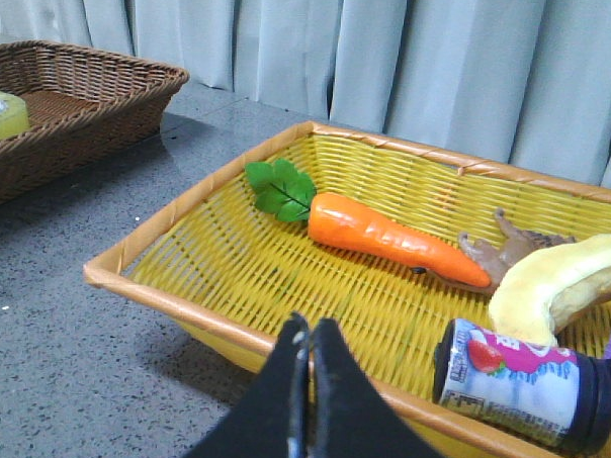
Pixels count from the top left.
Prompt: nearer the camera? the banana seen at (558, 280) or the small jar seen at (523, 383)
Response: the small jar

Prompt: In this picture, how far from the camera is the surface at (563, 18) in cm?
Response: approximately 52.6cm

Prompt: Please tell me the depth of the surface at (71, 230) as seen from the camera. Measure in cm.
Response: approximately 39.1cm

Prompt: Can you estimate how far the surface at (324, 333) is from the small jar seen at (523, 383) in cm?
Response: approximately 17.9cm

